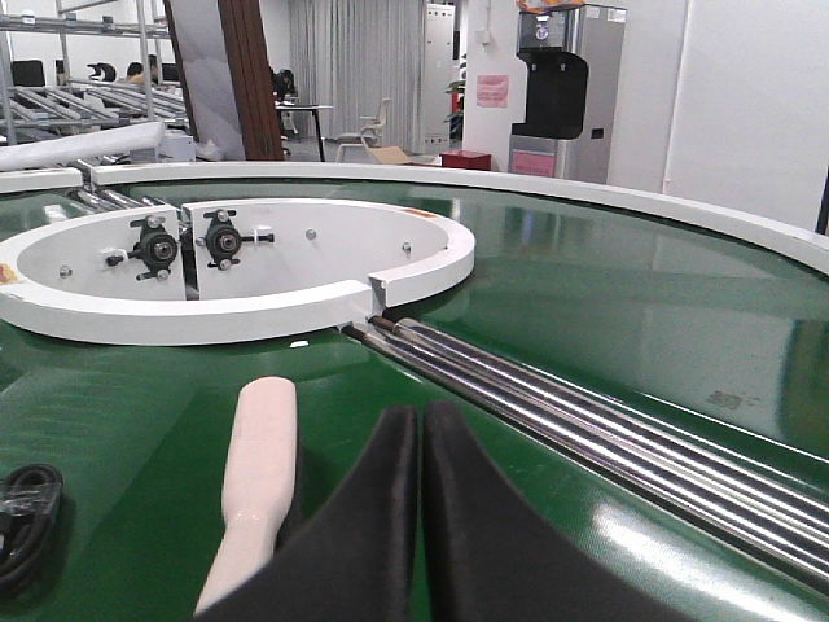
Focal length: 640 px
Distance between end-effector fingertips and the broom at (258, 467)?
[1] 0.241 m
[2] 0.734 m
[3] 0.421 m
Answer:
[1] 0.241 m
